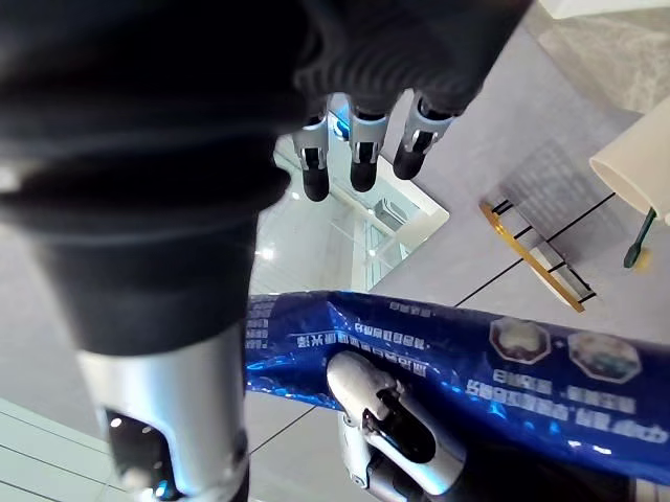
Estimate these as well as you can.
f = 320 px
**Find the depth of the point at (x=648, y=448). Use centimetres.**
approximately 9.0 centimetres

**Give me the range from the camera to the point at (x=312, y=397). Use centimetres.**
approximately 14.6 centimetres

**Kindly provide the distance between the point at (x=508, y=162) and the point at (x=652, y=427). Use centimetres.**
approximately 63.5 centimetres

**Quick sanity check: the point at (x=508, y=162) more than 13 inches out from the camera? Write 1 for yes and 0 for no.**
1

